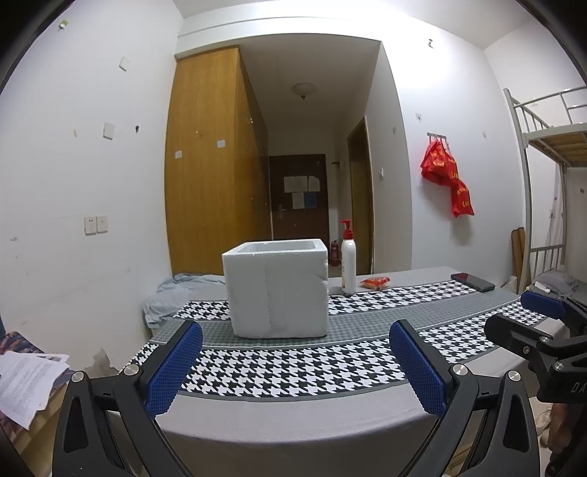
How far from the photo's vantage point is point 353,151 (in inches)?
112.27

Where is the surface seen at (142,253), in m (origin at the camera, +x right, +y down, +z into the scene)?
(-1.006, -0.010, 1.248)

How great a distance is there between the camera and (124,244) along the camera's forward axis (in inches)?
41.59

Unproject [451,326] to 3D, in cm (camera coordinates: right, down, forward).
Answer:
(31.4, 14.3, 36.0)

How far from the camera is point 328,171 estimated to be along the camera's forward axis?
3970 millimetres

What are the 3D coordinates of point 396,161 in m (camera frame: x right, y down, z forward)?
(0.833, -0.774, 1.623)

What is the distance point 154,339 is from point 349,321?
1.357ft

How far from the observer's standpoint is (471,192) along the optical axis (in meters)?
1.438

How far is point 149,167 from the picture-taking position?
1282mm

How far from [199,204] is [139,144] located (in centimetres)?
66.1

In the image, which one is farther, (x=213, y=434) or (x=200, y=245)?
(x=200, y=245)

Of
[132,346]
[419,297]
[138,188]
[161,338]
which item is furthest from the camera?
[138,188]

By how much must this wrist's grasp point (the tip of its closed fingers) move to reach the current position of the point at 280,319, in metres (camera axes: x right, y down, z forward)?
(-0.025, 0.079, 0.260)

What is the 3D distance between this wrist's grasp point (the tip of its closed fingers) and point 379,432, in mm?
191

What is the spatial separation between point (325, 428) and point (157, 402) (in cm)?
20.9

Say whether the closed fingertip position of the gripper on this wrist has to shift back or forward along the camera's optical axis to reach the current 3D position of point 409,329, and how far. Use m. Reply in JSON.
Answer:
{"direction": "back", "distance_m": 0.035}

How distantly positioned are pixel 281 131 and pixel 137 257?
3627mm

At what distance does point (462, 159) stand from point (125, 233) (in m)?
2.530

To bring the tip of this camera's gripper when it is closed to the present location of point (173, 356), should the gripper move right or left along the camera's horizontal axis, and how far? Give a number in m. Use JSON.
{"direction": "left", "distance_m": 0.051}

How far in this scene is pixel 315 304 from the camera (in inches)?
15.13

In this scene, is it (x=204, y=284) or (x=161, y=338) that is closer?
(x=161, y=338)

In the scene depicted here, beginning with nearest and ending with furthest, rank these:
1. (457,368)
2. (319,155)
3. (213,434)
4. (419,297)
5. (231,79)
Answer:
(457,368)
(213,434)
(419,297)
(231,79)
(319,155)

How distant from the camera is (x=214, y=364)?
32.0cm

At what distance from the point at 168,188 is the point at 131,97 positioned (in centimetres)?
80.1

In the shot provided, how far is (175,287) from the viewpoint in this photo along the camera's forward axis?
144.3 cm

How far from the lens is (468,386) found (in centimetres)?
5.1

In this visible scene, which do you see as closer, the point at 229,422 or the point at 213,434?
the point at 213,434
